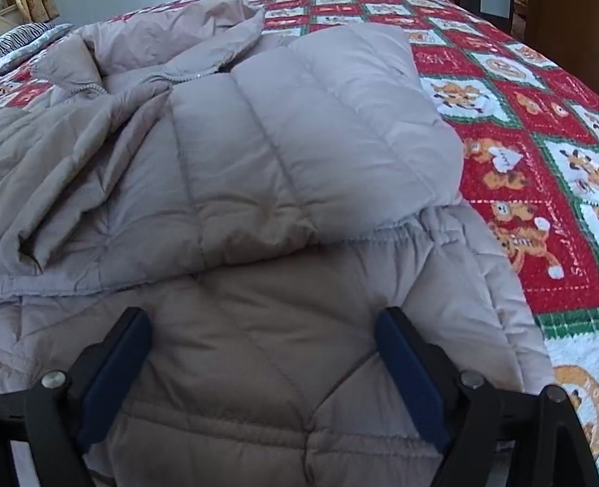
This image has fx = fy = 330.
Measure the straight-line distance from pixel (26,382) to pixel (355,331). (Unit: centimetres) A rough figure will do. 12
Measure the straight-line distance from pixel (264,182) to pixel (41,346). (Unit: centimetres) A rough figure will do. 12
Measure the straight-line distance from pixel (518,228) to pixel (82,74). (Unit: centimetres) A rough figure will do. 38
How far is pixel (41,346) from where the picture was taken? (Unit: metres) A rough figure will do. 0.10
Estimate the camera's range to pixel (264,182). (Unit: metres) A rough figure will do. 0.14
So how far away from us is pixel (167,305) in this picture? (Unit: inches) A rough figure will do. 5
